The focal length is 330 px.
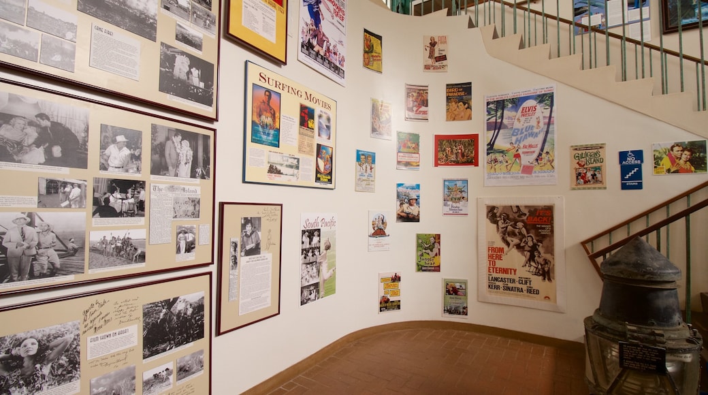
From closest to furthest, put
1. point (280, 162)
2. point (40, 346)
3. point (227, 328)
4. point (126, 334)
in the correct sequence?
point (40, 346), point (126, 334), point (227, 328), point (280, 162)

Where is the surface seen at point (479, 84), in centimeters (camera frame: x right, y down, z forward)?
(143, -129, 376)

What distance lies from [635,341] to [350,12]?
3.34 metres

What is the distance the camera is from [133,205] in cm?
158

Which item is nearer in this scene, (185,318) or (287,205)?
(185,318)

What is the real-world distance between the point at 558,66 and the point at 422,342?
315 centimetres

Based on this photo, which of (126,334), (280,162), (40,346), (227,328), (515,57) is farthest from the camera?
(515,57)

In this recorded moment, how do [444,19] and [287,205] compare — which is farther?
[444,19]

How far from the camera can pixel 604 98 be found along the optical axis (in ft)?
10.5

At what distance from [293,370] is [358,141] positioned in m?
2.15

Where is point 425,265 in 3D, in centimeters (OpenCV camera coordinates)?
(82, 78, 378)

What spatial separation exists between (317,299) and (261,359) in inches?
27.0

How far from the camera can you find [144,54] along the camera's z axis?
162 centimetres

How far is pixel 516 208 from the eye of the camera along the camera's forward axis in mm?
3510

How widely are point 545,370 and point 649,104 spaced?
2569 mm

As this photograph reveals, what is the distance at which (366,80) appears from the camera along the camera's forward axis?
3480 mm

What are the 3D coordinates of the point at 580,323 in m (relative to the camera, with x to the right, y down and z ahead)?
(2.21, 1.23, 3.21)

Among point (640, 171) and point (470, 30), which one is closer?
point (640, 171)

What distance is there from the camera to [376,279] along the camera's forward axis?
3.56 metres

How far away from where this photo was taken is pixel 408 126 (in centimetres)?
383

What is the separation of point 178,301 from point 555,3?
208 inches

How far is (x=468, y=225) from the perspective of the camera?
373 cm

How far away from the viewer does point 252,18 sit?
2215 mm
